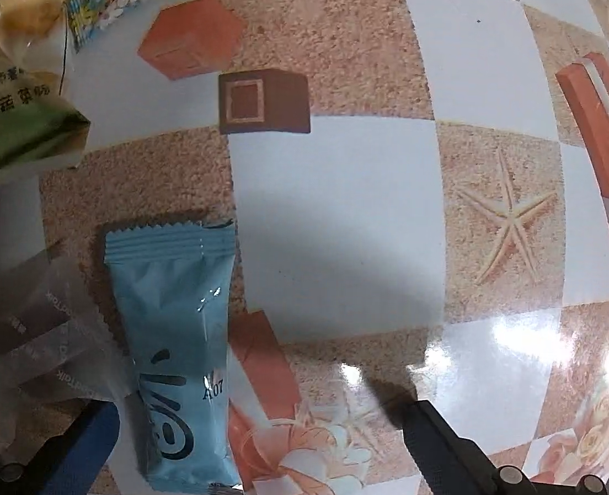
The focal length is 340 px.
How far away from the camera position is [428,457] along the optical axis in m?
0.083

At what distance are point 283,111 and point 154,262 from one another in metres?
0.056

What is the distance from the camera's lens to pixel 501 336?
0.111 m

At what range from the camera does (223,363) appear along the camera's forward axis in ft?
0.306

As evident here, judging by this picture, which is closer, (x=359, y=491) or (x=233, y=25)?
(x=233, y=25)

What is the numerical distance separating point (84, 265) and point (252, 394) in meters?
0.067

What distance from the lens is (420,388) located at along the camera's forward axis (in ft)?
0.355

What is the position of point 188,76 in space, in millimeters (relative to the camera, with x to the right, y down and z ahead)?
(-32, -52, 89)

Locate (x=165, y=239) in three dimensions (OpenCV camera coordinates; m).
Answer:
(-0.036, -0.003, 0.085)

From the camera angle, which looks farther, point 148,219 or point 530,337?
point 530,337

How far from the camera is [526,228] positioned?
0.108m

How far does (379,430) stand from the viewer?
0.354ft

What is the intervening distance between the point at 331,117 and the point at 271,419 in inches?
3.79

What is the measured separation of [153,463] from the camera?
0.304 ft

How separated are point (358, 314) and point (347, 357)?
0.047ft

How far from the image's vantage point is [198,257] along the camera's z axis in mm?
86

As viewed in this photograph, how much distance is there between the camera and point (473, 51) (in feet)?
0.325

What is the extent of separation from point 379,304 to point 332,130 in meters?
0.054

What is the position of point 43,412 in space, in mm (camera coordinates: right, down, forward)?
(-99, 60, 90)

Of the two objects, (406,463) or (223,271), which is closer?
(223,271)
